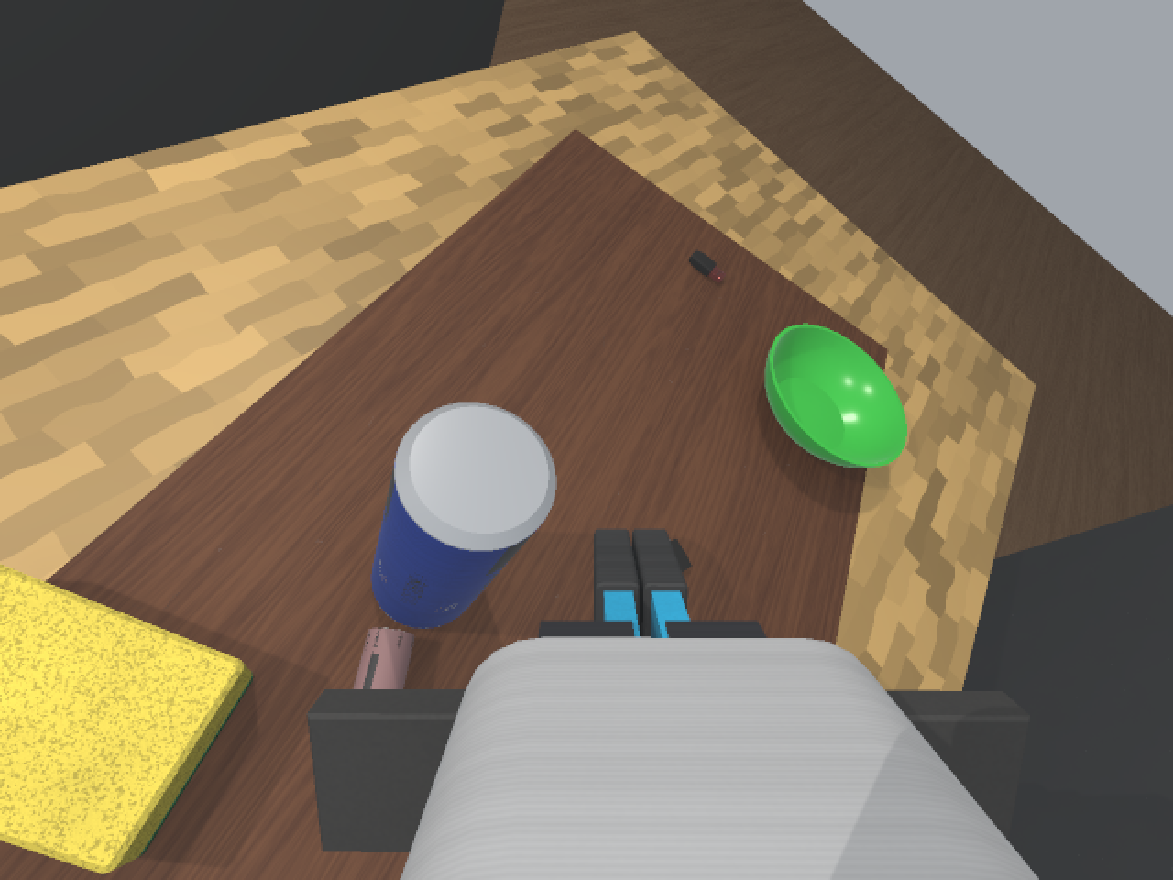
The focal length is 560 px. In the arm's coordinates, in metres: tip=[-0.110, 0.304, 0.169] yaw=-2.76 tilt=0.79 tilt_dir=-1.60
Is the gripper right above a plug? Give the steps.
Plug: at (706, 266)
Going straight down, the gripper lands at: (480, 666)
Offset right in the image ~ 0.166 m
Offset up in the image ~ 0.333 m
Image right, in the arm's axes = (cos(yaw), sin(yaw)) = (cos(-2.76), sin(-2.76)) = (-0.928, -0.372)
Image up, in the arm's axes = (-sin(yaw), cos(yaw)) = (0.372, -0.928)
Move = offset right * image right + offset up * image up = 0.166 * (-0.928, -0.372) + 0.333 * (0.372, -0.928) = (-0.030, -0.371) m
Goal = tip + move = (-0.110, 0.304) + (-0.030, -0.371) = (-0.140, -0.067) m
Length of the move = sqrt((-0.030)**2 + (-0.371)**2) = 0.372 m
Lined up (within 0.02 m)? 0.372 >= 0.02, so no
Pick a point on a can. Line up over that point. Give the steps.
Can: at (459, 510)
Going straight down, the gripper lands at: (480, 666)
Offset right in the image ~ -0.038 m
Offset up in the image ~ 0.026 m
Image right, in the arm's axes = (cos(yaw), sin(yaw)) = (cos(-2.76), sin(-2.76)) = (-0.928, -0.372)
Image up, in the arm's axes = (-sin(yaw), cos(yaw)) = (0.372, -0.928)
Move = offset right * image right + offset up * image up = -0.038 * (-0.928, -0.372) + 0.026 * (0.372, -0.928) = (0.045, -0.010) m
Goal = tip + move = (-0.110, 0.304) + (0.045, -0.010) = (-0.065, 0.294) m
Length of the move = sqrt(0.045**2 + (-0.010)**2) = 0.046 m
Lined up already (within 0.02 m)? 0.046 >= 0.02, so no
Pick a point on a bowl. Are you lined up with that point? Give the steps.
Bowl: at (834, 398)
Going straight down, the gripper lands at: (480, 666)
Offset right in the image ~ 0.280 m
Offset up in the image ~ 0.225 m
Image right, in the arm's axes = (cos(yaw), sin(yaw)) = (cos(-2.76), sin(-2.76)) = (-0.928, -0.372)
Image up, in the arm's axes = (-sin(yaw), cos(yaw)) = (0.372, -0.928)
Move = offset right * image right + offset up * image up = 0.280 * (-0.928, -0.372) + 0.225 * (0.372, -0.928) = (-0.176, -0.313) m
Goal = tip + move = (-0.110, 0.304) + (-0.176, -0.313) = (-0.286, -0.009) m
Length of the move = sqrt((-0.176)**2 + (-0.313)**2) = 0.359 m
Lined up (within 0.02 m)? 0.359 >= 0.02, so no
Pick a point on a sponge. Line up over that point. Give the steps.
Sponge: at (99, 723)
Going straight down, the gripper lands at: (480, 666)
Offset right in the image ~ -0.135 m
Offset up in the image ~ -0.029 m
Image right, in the arm's axes = (cos(yaw), sin(yaw)) = (cos(-2.76), sin(-2.76)) = (-0.928, -0.372)
Image up, in the arm's axes = (-sin(yaw), cos(yaw)) = (0.372, -0.928)
Move = offset right * image right + offset up * image up = -0.135 * (-0.928, -0.372) + (-0.029) * (0.372, -0.928) = (0.114, 0.077) m
Goal = tip + move = (-0.110, 0.304) + (0.114, 0.077) = (0.004, 0.381) m
Length of the move = sqrt(0.114**2 + 0.077**2) = 0.138 m
Lined up already (within 0.02 m)? 0.138 >= 0.02, so no
